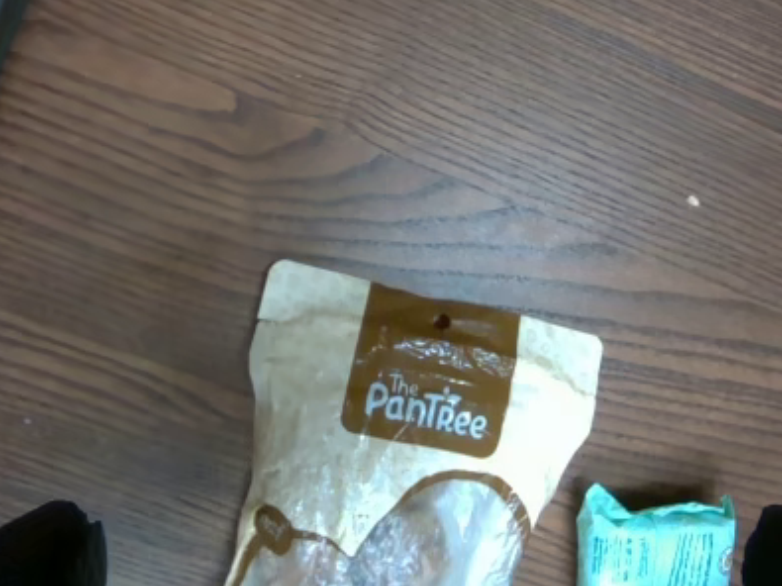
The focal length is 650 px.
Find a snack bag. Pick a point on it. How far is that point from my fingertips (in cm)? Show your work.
Where the fingertips would meet: at (398, 541), depth ≈ 9.5 cm
Snack bag: at (426, 394), depth ≈ 27.0 cm
Forward = object depth − fingertip depth = 27.0 − 9.5 = 17.5 cm
Right of the fingertips ≈ 1.0 cm
Down from the fingertips ≈ 0.0 cm
Straight-line distance = √(forward² + right² + down²) = √(17.5² + 1.0² + 0.0²) = 17.5 cm
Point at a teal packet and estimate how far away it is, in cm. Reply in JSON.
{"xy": [654, 553], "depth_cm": 28.9}
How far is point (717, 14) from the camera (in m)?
0.307
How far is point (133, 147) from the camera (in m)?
0.277
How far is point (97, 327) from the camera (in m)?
0.279
